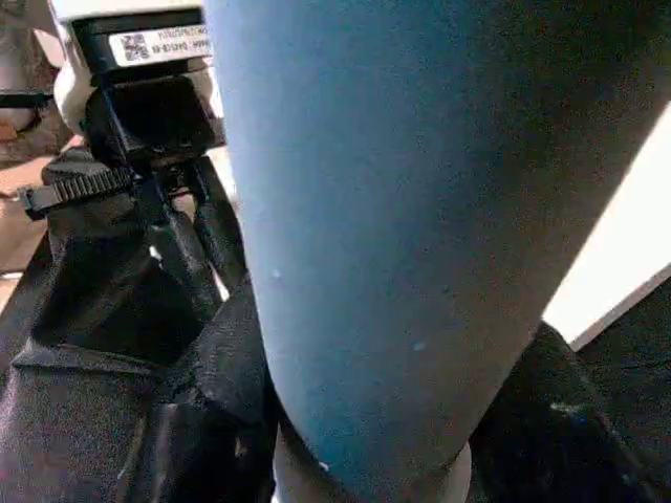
What is the direct line distance between the tube at (x=388, y=231) and the spot at pixel (x=341, y=269) in centimeters? Answer in JSON.
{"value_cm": 0.8}
Give me the depth of the tube at (x=388, y=231). Use centimeters. Answer in JSON.
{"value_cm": 4.3}
Looking at this photo, what's the depth of the spot at pixel (x=92, y=194) in centimeters? Answer in JSON.
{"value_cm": 22.7}
Please report the distance between the lens and the spot at pixel (x=402, y=277). Use centimeters. Answer in JSON.
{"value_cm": 4.6}
